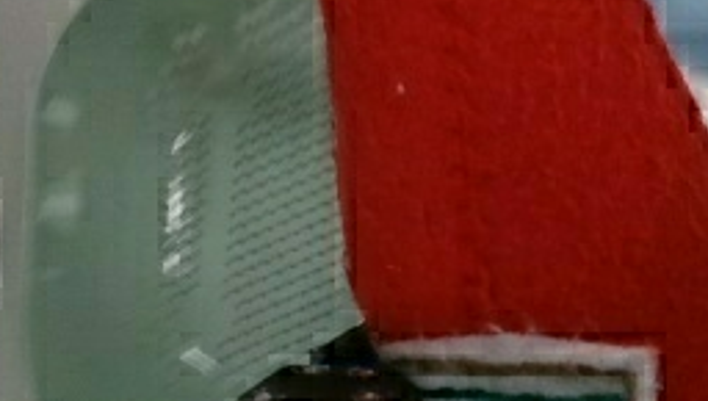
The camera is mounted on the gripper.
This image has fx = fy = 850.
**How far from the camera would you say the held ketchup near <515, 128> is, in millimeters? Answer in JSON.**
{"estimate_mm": 123}

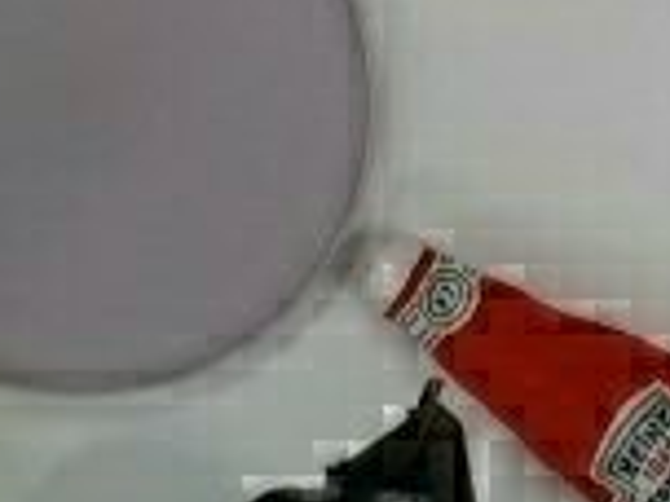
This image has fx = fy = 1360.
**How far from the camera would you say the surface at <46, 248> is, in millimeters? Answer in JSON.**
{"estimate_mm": 550}

